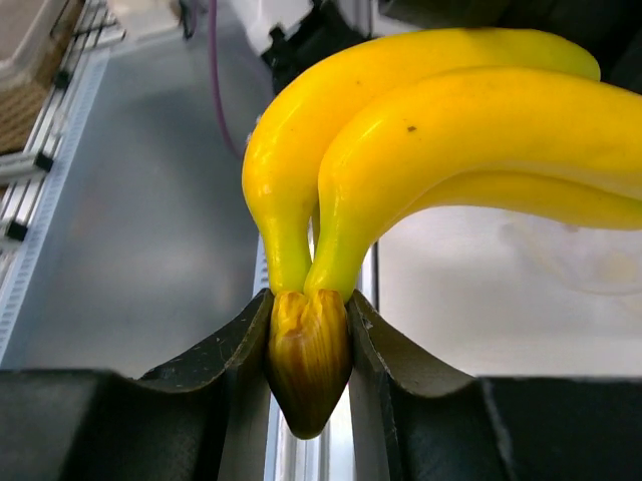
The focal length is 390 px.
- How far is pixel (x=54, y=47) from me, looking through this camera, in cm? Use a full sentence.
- Seen from the camera, pixel (x=54, y=47) lies at a depth of 75.3 centimetres.
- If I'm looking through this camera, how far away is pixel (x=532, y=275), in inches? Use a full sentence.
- Pixel (x=532, y=275) appears at a camera distance of 13.7 inches.
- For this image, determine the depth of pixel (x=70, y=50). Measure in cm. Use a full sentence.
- Along the camera's viewing axis, pixel (x=70, y=50) is 78.9 centimetres out.
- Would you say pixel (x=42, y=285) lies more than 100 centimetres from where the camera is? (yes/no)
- No.
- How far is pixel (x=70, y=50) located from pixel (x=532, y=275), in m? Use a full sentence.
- The real-world distance between pixel (x=70, y=50) and pixel (x=532, y=275) is approximately 0.926 metres.
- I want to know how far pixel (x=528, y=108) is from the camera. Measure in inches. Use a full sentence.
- Looking through the camera, pixel (x=528, y=108) is about 4.7 inches away.
